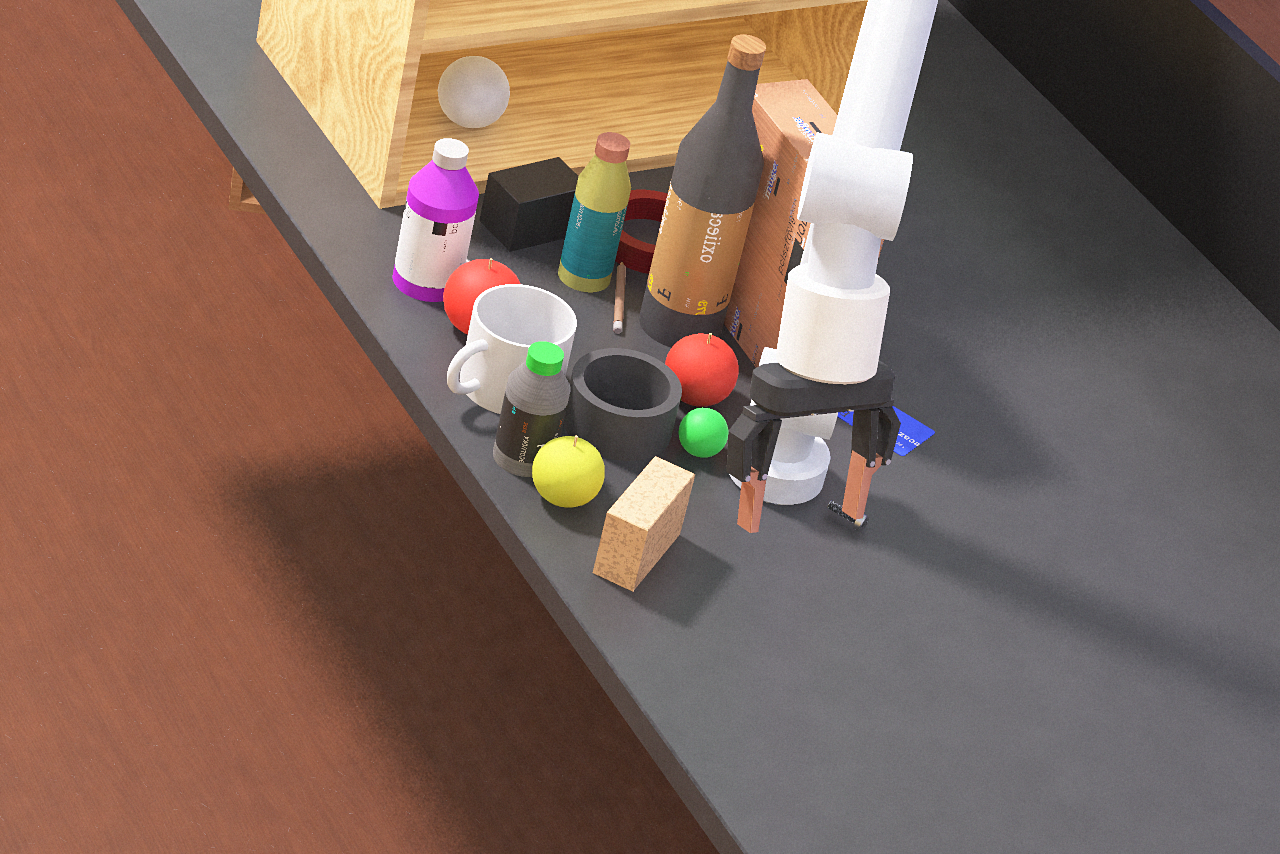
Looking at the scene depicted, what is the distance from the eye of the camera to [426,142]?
321.0cm

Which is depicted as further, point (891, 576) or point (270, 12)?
point (270, 12)

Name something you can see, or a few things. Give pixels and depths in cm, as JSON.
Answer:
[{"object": "ball", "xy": [703, 432], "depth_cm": 290.5}, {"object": "bottle", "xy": [436, 223], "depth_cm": 298.5}]

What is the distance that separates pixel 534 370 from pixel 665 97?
2.020ft

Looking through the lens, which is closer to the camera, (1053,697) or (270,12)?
(1053,697)

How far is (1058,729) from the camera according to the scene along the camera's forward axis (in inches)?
107.93

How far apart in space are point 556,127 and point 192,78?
0.350m

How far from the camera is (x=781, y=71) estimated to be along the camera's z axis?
11.265ft

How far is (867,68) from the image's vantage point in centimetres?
246.6

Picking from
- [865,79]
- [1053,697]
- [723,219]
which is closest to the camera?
[865,79]

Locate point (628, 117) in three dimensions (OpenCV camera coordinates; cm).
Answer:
(-1.1, -30.1, 331.2)

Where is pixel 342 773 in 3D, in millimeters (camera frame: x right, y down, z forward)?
(-315, 367, 3606)

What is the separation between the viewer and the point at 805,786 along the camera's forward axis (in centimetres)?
263.2

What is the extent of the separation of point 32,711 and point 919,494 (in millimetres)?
1117

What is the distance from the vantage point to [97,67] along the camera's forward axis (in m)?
4.575

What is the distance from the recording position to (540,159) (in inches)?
126.93

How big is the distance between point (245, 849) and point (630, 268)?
78.7 centimetres

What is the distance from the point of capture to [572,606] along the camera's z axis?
2747mm
